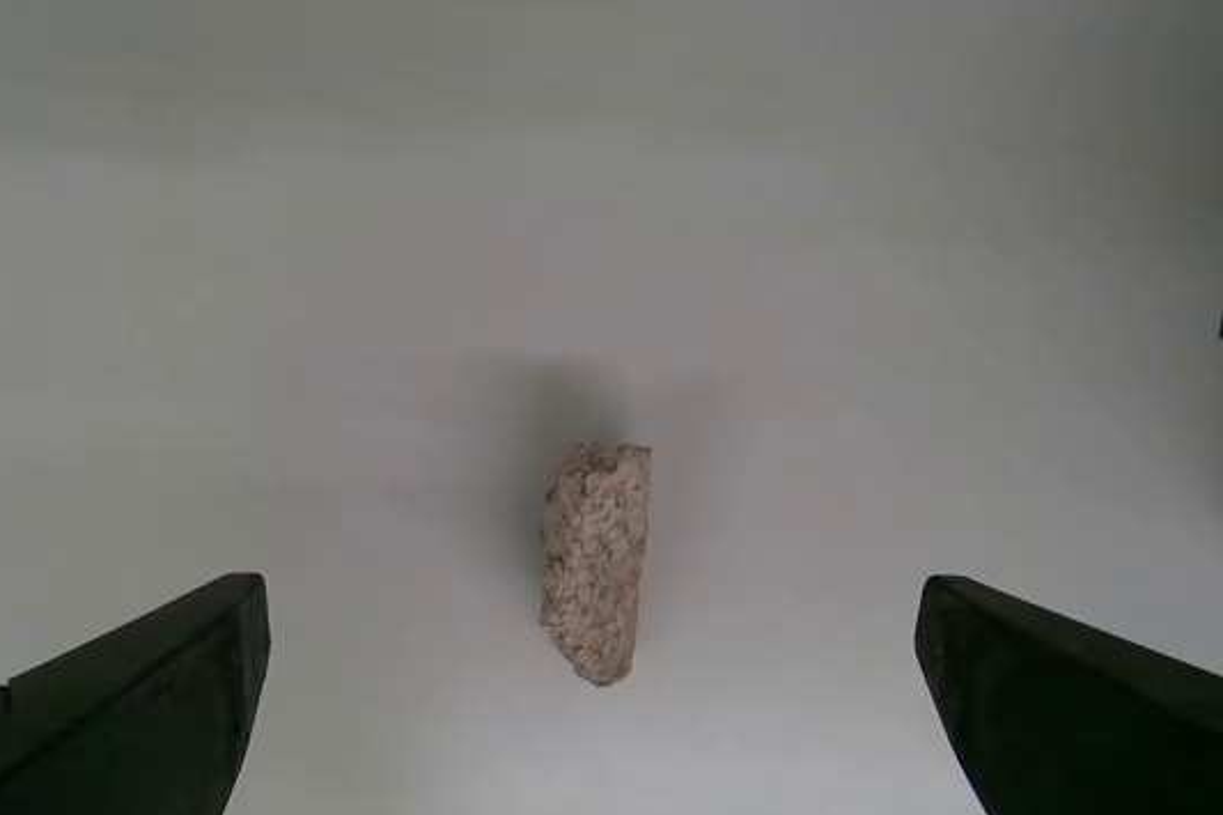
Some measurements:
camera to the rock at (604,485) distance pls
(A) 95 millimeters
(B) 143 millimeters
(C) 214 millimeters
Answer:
C
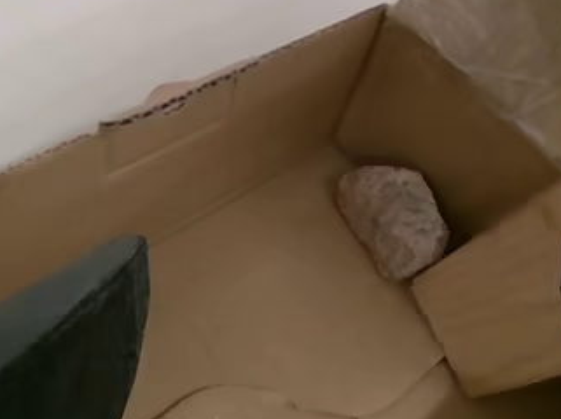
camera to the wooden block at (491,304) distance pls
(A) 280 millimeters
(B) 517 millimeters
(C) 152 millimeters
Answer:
A
